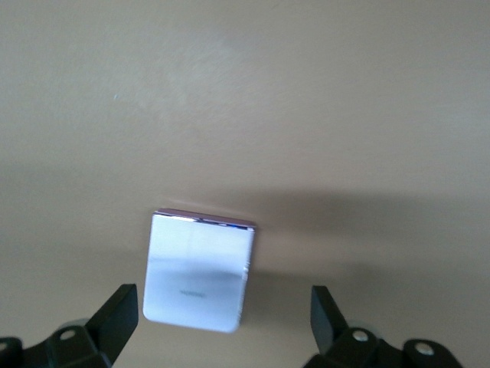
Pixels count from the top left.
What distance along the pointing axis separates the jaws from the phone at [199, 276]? about 5.3 centimeters
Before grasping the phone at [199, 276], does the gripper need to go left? yes
